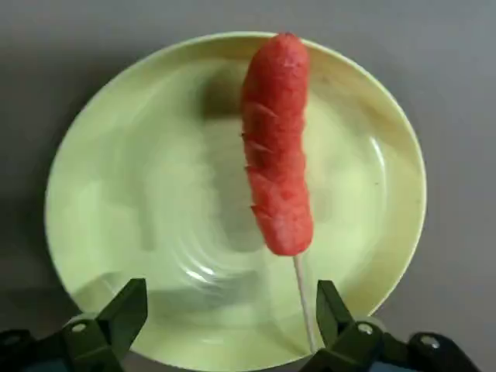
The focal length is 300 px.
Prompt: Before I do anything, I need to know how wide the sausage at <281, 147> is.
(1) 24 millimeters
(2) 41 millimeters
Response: 1

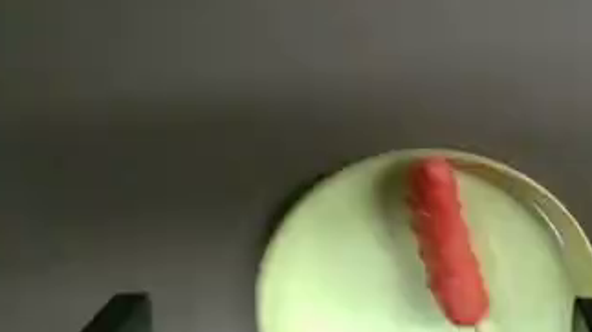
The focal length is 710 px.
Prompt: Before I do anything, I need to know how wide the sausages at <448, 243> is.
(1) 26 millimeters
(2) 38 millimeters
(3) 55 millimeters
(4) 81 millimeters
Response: 1

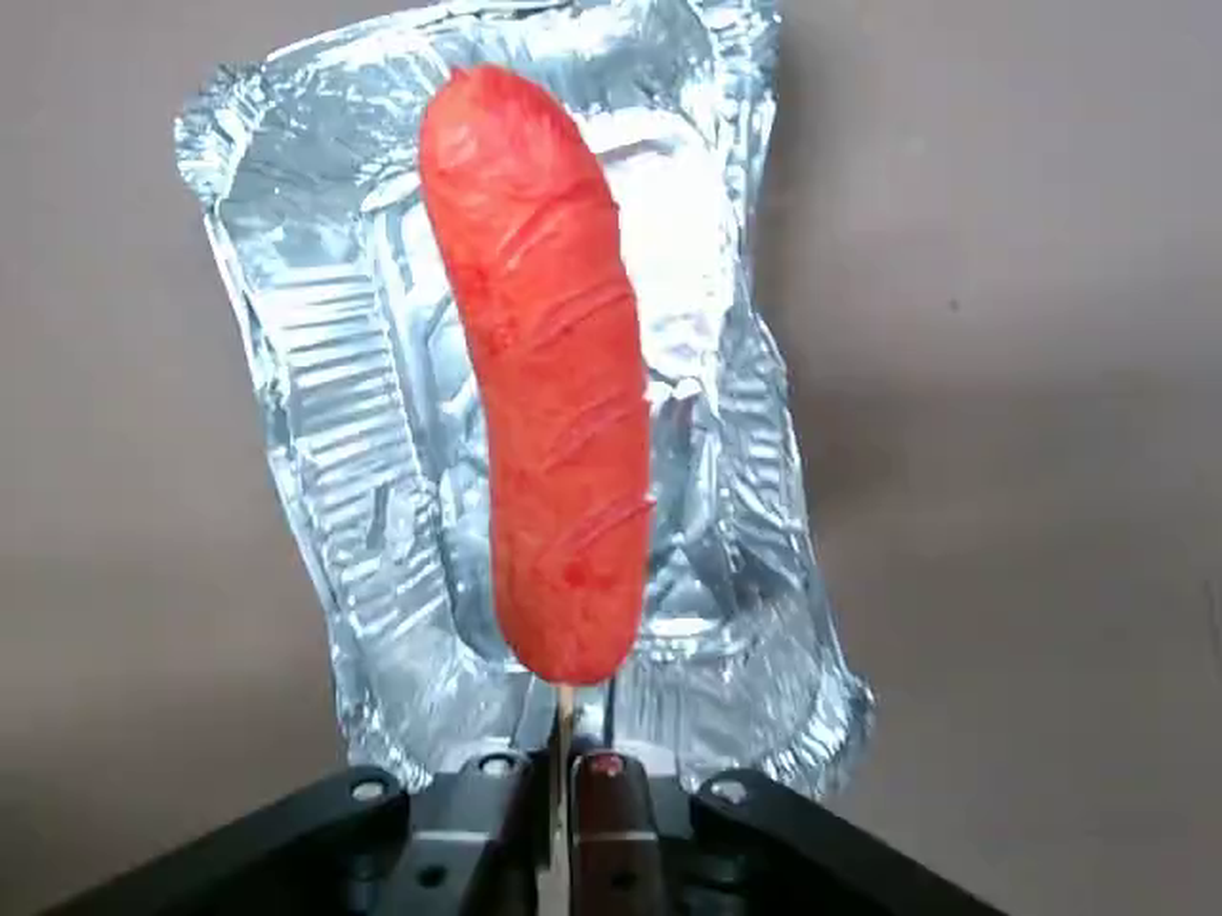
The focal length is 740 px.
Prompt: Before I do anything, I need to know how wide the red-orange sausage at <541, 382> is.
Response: 24 millimeters

